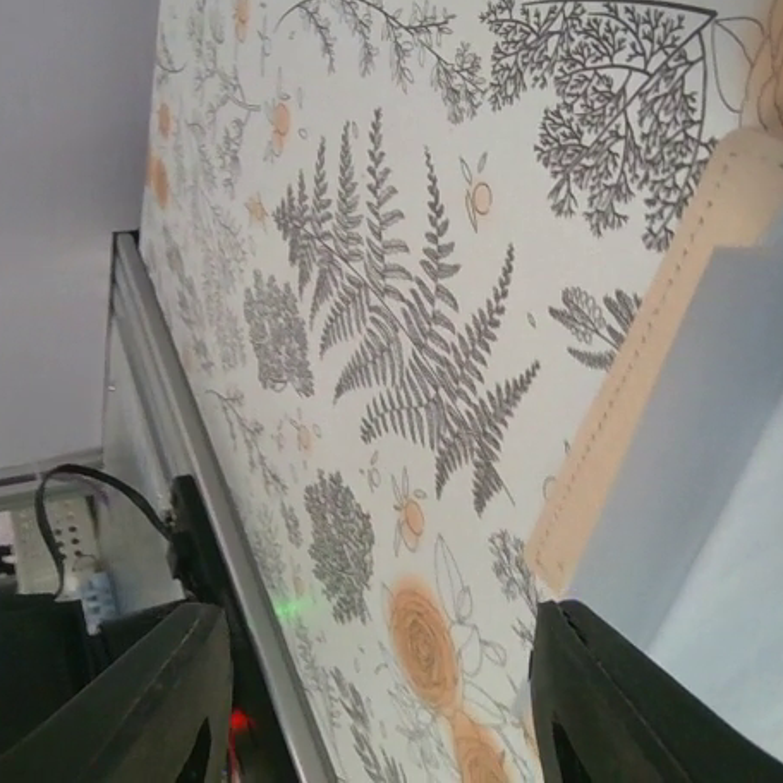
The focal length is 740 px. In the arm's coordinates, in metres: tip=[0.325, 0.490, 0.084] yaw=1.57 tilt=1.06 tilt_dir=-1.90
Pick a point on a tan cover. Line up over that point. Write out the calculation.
Tan cover: at (764, 169)
Spot straight below the gripper: (716, 540)
Offset right in the picture ≈ 0.004 m
Offset up in the picture ≈ 0.062 m
Picture right, in the arm's axes = (cos(yaw), sin(yaw)) = (cos(1.57), sin(1.57)) = (0.001, 1.000)
Picture up, in the arm's axes = (-sin(yaw), cos(yaw)) = (-1.000, 0.001)
Move = offset right × picture right + offset up × picture up = 0.004 × (0.001, 1.000) + 0.062 × (-1.000, 0.001) = (-0.062, 0.004) m
New position = tip + move = (0.325, 0.490) + (-0.062, 0.004) = (0.263, 0.494) m
Distance to move = √((-0.062)² + 0.004²) = 0.062 m
Lined up to begin with (within 0.02 m)? 0.062 ≥ 0.02, so no
